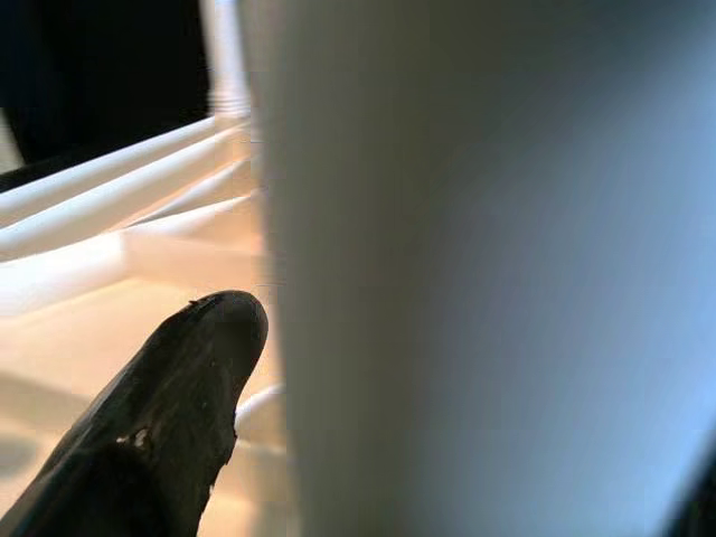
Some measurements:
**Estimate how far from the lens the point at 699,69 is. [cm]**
10.3 centimetres from the camera.

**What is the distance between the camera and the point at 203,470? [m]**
I'd say 0.069 metres.

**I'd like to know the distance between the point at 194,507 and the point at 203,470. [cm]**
~0.5 centimetres

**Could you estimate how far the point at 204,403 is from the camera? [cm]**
Its depth is about 7.1 centimetres.

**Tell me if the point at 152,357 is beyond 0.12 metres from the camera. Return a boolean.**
false

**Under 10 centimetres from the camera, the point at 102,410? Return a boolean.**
true

